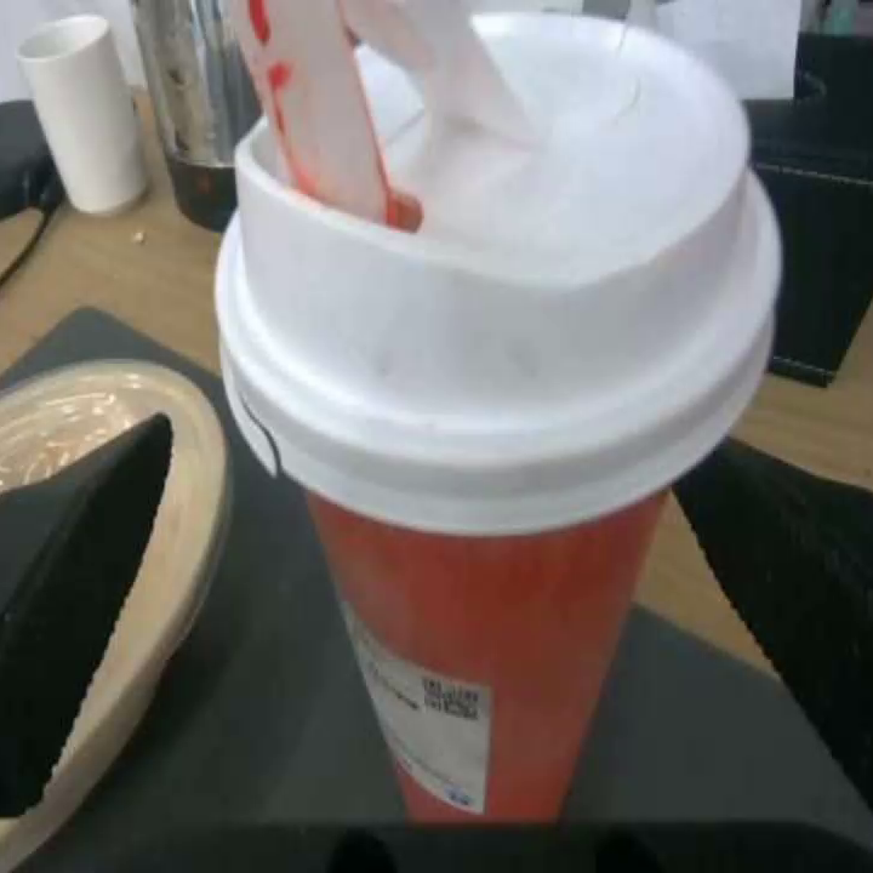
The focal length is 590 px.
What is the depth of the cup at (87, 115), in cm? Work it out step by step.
Real size ≈ 6.6 cm
Edges: (44, 129), (131, 102)
Size in pixels = √((131 - 44)² + (129 - 102)²) = 91 px
Depth = focal length · real size / size in pixels = 590 · 6.6 / 91 = 42.8 cm
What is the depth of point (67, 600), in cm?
8.6
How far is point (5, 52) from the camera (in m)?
0.779
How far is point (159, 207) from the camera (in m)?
0.489
